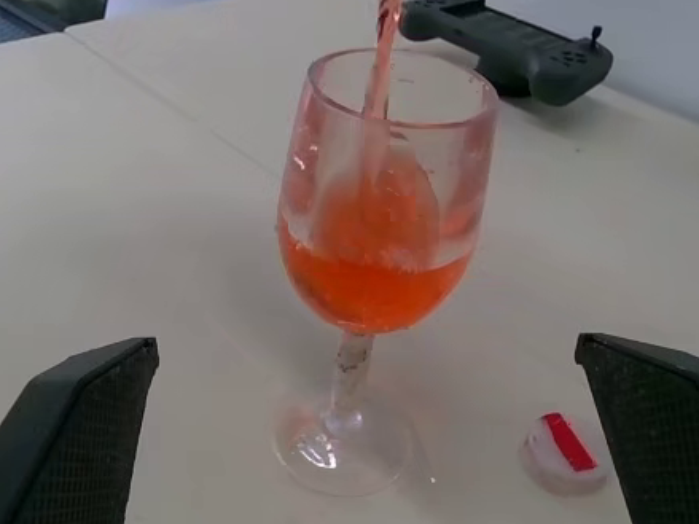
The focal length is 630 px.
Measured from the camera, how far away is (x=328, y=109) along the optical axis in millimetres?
175

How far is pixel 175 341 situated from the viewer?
326mm

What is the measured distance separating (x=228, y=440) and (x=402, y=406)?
0.09 m

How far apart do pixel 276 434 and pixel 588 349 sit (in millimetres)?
208

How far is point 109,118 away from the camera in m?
0.52

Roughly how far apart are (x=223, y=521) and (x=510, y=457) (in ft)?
0.44

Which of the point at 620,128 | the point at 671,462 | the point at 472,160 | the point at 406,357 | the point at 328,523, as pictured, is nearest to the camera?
the point at 671,462

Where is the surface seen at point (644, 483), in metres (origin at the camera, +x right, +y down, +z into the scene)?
(0.040, 0.030, 0.086)

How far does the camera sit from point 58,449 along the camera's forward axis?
0.06 metres

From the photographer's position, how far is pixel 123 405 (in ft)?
0.28

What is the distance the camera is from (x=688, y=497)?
7.7 cm

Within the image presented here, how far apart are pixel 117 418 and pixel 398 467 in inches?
8.58

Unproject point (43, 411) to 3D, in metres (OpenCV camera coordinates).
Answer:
(-0.035, 0.017, 0.068)

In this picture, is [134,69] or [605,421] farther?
[134,69]

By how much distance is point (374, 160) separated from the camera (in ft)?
0.57

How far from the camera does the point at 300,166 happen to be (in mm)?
191

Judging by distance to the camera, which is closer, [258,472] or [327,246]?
[327,246]

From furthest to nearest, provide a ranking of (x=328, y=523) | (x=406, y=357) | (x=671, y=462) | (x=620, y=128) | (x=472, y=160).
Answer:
(x=620, y=128), (x=406, y=357), (x=328, y=523), (x=472, y=160), (x=671, y=462)

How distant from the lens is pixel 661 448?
83 mm

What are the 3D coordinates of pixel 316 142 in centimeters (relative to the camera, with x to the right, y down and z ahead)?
(-1.0, -3.4, 18.2)

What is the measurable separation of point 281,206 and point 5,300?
218mm

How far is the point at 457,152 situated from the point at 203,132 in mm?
374

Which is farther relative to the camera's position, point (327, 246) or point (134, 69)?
point (134, 69)
